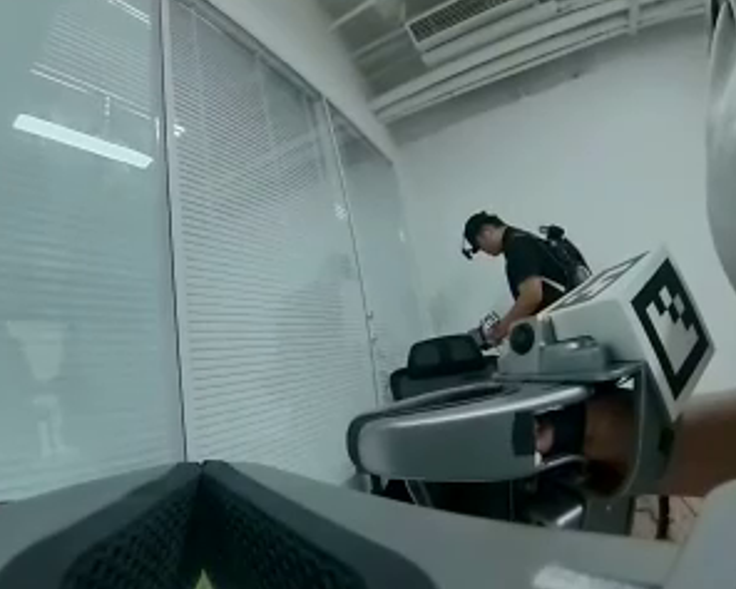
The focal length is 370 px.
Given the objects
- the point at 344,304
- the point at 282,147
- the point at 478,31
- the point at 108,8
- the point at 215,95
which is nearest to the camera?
the point at 108,8

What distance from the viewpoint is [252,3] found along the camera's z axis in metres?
1.387

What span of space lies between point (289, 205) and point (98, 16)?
84.0cm

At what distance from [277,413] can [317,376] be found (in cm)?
25.0

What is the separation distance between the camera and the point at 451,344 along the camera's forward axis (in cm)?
178.2

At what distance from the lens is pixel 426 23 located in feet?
7.140

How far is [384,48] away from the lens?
2622mm

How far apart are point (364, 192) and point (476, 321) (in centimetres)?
116.6

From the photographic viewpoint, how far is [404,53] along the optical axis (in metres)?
2.630

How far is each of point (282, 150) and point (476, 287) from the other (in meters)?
1.744

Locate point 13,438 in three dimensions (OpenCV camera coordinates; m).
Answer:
(-0.510, 0.241, 0.376)

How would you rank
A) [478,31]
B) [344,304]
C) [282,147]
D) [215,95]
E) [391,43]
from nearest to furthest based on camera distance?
[215,95], [282,147], [344,304], [478,31], [391,43]

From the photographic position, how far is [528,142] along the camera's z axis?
8.738 ft

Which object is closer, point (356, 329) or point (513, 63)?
point (356, 329)

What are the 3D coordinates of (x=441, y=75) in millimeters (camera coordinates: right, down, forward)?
(578, -1439, 2455)

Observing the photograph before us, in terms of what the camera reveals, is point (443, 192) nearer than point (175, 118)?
No

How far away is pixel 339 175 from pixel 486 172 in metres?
1.387

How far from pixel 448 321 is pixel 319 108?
160.1 cm

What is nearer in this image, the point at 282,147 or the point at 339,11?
the point at 282,147

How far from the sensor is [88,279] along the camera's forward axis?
545 millimetres

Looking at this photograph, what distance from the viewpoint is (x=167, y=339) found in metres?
0.696

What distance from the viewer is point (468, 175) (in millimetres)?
2765

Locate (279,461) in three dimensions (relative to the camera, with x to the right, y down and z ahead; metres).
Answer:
(-0.214, 0.459, 0.971)
